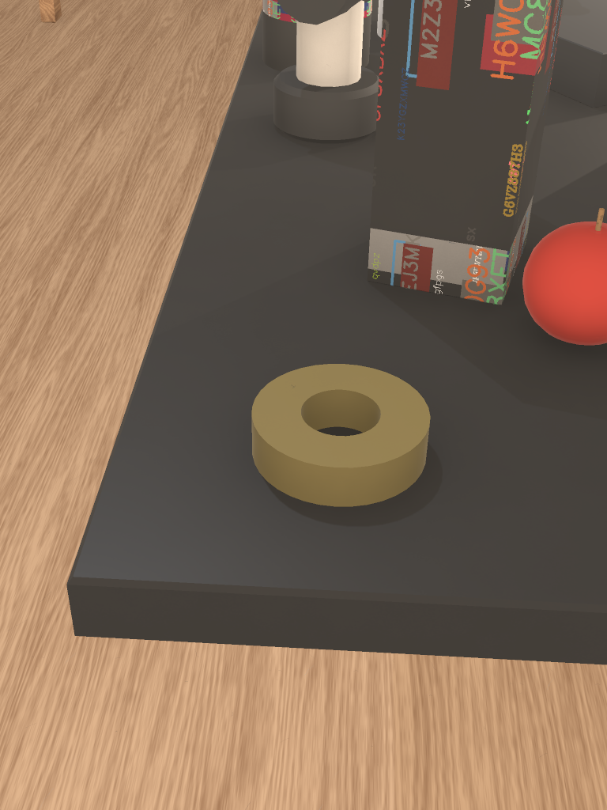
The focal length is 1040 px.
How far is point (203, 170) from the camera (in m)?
2.56
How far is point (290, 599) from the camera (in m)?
0.36
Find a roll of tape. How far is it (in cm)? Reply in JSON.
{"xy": [340, 459], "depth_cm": 39.0}
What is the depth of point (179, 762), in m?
1.17
